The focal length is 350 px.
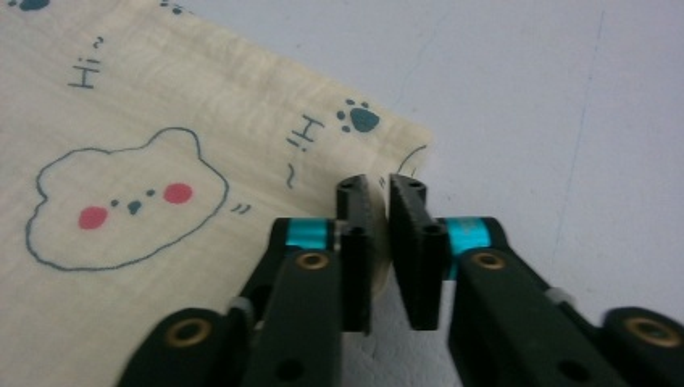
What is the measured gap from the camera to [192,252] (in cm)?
10.5

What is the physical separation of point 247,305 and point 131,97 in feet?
0.35

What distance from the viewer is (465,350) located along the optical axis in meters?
0.07

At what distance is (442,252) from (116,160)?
10.9cm

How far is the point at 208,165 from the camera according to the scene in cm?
12.0

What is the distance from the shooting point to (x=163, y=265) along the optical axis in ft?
0.34

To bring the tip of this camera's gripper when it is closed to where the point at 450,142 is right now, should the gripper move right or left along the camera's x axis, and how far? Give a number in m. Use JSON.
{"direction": "right", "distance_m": 0.033}

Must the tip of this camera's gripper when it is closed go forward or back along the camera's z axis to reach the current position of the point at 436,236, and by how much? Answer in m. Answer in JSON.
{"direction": "back", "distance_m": 0.040}

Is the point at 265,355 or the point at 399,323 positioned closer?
the point at 265,355

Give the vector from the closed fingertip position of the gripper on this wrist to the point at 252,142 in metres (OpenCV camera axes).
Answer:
(-0.041, -0.025, 0.013)

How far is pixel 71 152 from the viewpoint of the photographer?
4.63 inches

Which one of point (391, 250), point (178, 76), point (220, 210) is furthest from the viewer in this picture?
point (178, 76)

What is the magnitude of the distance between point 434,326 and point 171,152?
3.95 inches

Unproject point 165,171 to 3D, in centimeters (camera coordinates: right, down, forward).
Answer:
(-5.9, -0.7, 11.7)

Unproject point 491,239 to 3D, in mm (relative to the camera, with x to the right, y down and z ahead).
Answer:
(33, 10, 78)

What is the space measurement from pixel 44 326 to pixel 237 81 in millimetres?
99

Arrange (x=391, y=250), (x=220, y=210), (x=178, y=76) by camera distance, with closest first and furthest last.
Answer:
(x=391, y=250), (x=220, y=210), (x=178, y=76)

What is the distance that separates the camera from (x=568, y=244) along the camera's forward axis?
0.12 metres

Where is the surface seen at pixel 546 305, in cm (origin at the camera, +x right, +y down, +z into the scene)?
(3.3, 1.8, 5.7)

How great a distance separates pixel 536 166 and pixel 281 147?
0.10 m

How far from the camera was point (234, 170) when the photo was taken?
0.12 metres

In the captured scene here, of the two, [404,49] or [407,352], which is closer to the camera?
[407,352]

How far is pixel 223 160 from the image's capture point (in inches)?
4.76

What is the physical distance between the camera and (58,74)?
0.13 metres

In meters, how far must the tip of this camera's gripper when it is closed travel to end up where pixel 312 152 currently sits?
0.03

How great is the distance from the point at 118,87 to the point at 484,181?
14.1 cm

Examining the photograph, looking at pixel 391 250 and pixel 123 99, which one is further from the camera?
pixel 123 99
